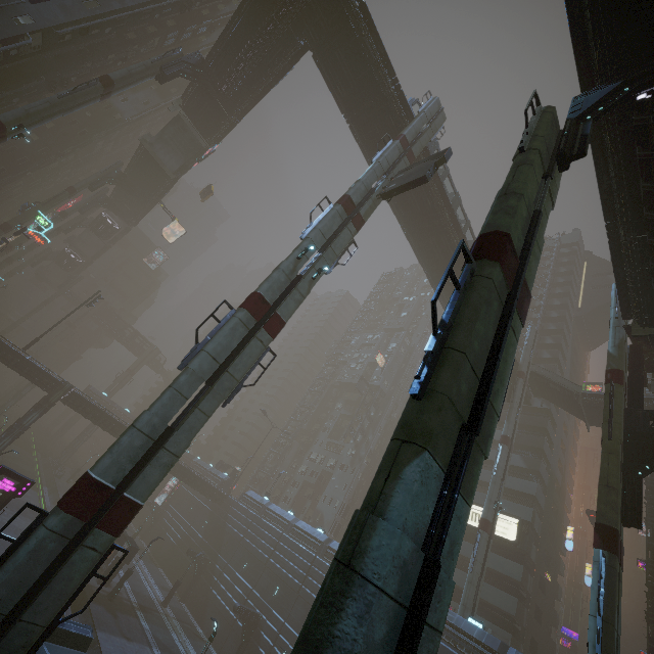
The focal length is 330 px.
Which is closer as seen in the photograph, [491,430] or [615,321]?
[491,430]

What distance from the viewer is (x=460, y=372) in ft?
17.8

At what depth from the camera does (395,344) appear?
235 ft

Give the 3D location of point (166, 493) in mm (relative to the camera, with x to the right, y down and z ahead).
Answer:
(-29193, 30120, 59312)

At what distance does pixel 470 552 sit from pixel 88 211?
266 feet

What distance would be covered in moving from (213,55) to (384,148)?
22.6 m

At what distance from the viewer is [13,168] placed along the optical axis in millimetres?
42094

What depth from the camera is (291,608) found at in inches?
1273

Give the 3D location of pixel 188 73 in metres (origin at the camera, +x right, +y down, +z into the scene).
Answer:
(-13.74, -25.19, 32.44)

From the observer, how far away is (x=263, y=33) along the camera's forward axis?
27.1m

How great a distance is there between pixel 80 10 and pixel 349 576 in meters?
42.9

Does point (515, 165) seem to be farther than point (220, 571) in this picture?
No

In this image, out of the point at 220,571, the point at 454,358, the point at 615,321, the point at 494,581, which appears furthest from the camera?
the point at 220,571

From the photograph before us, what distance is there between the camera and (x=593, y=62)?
1191cm

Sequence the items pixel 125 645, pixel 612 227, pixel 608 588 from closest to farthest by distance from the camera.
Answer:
pixel 608 588 < pixel 612 227 < pixel 125 645

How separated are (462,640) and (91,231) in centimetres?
8037

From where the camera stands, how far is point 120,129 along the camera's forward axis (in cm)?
5812

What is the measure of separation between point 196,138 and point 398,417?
59.4 metres

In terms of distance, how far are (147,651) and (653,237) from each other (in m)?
42.6

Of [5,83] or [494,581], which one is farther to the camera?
[494,581]

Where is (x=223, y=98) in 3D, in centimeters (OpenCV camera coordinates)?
(-1092, -2405, 3444)

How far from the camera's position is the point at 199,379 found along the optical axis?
1300 cm

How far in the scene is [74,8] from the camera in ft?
88.4
